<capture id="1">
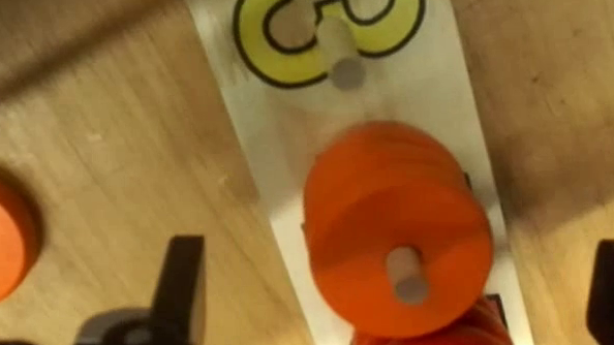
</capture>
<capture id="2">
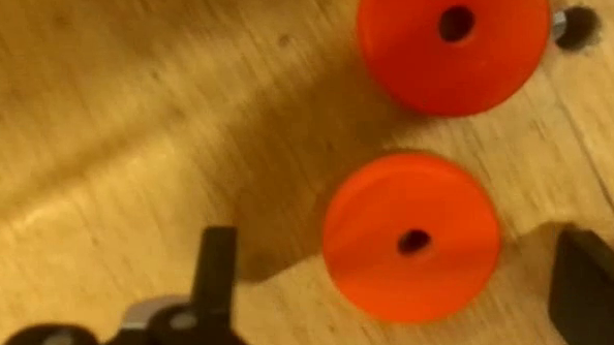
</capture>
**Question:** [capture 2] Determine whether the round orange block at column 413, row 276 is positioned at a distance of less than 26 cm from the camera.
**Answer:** yes

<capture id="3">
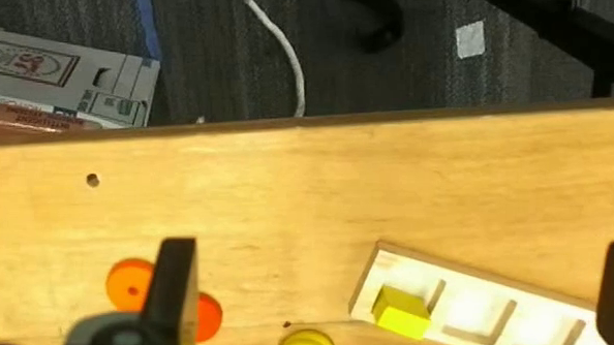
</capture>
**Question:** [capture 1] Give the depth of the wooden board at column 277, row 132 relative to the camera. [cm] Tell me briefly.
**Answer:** Depth: 17.9 cm.

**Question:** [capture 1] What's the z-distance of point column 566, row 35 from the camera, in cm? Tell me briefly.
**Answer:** Maybe 17.9 cm.

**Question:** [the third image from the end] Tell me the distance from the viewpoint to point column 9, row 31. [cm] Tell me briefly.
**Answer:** Roughly 16.9 cm from the viewpoint.

